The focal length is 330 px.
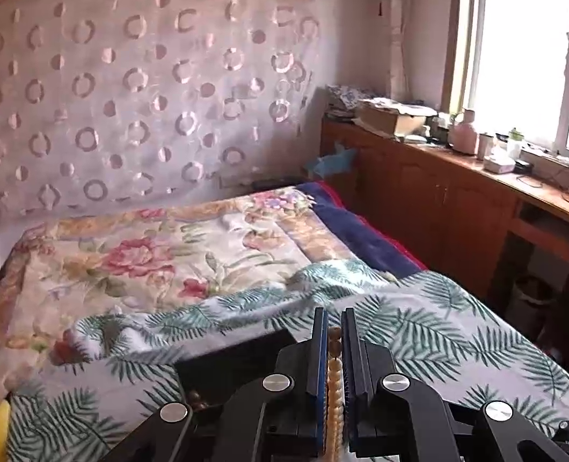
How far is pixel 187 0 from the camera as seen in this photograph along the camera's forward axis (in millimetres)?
1561

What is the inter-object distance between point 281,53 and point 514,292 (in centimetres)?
197.3

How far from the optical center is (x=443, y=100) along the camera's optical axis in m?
1.769

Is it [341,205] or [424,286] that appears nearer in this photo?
[424,286]

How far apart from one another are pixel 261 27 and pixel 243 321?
1821 millimetres

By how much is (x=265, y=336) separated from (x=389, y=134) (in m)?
1.675

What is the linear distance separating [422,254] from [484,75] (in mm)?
1182

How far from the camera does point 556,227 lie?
98.6 cm

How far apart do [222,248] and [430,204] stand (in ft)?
3.452

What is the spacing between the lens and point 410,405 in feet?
0.213

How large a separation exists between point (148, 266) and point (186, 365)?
0.809 m

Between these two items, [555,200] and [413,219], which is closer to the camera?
[555,200]

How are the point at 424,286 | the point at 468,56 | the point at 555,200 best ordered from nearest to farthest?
the point at 424,286 < the point at 555,200 < the point at 468,56

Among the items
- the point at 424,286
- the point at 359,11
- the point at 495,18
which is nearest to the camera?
the point at 424,286

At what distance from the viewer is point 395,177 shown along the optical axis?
174.6 cm

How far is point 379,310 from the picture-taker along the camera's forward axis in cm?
44.4

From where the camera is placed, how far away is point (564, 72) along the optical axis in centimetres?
107.8

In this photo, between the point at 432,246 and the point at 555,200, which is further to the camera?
the point at 432,246

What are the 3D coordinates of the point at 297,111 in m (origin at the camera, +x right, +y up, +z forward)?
(0.070, 0.821, 2.172)

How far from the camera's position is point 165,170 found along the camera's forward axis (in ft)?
6.530

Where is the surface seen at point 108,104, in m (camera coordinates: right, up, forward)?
(-1.063, 0.733, 1.654)

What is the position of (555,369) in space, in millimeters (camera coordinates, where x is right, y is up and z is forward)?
(359, -192, 304)

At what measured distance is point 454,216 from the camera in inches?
55.94
